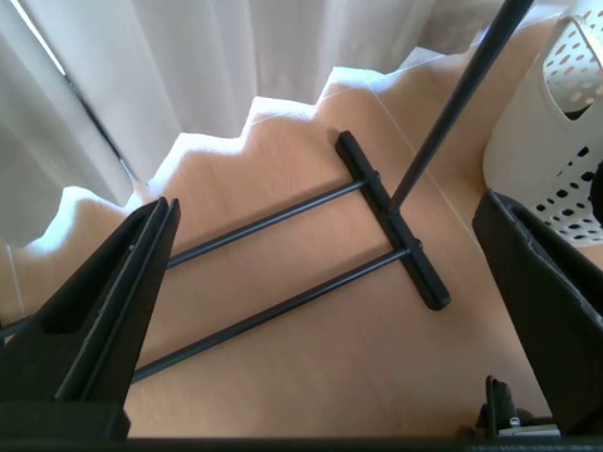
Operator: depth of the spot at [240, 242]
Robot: From the viewpoint of this photo, the spot at [240, 242] is 813 millimeters away.
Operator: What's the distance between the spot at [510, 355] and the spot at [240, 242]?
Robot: The direct distance between the spot at [510, 355] and the spot at [240, 242] works out to 543 millimeters.
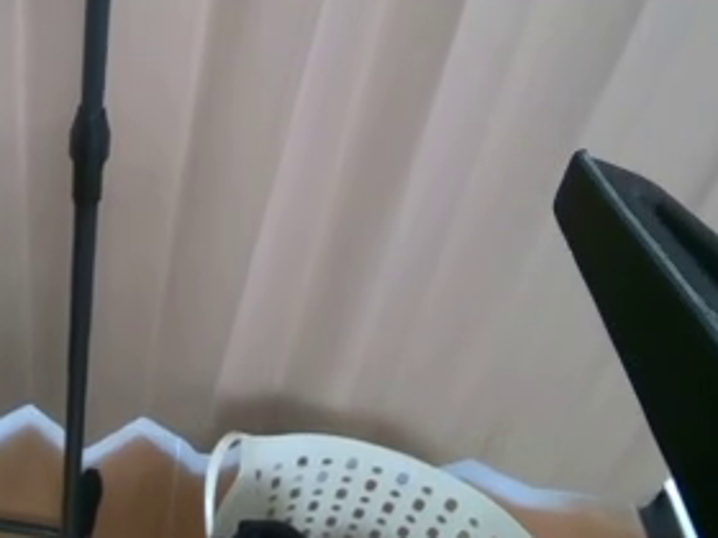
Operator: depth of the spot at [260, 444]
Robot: From the viewpoint of this photo, the spot at [260, 444] is 1102 millimeters away.
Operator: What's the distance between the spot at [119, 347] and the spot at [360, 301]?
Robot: The direct distance between the spot at [119, 347] and the spot at [360, 301] works out to 392 millimeters.
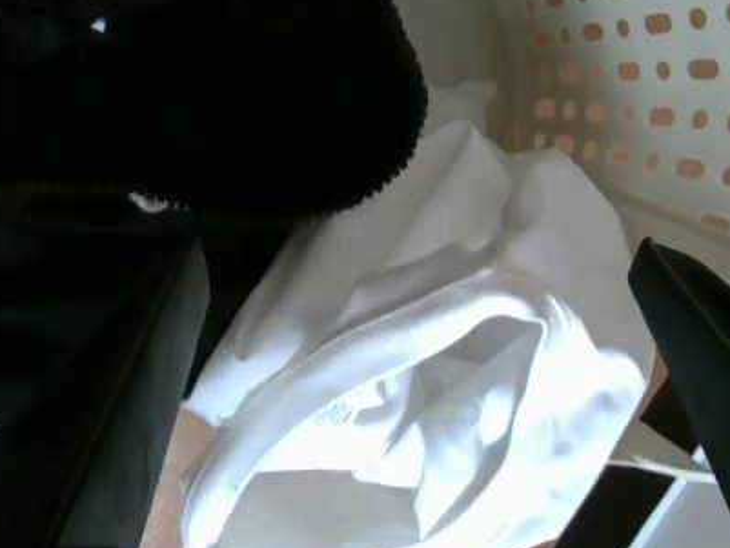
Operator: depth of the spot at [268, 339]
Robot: From the viewpoint of this photo, the spot at [268, 339] is 259 millimeters away.
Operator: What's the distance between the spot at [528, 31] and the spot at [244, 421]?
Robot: The direct distance between the spot at [528, 31] and the spot at [244, 421] works out to 452 millimeters.
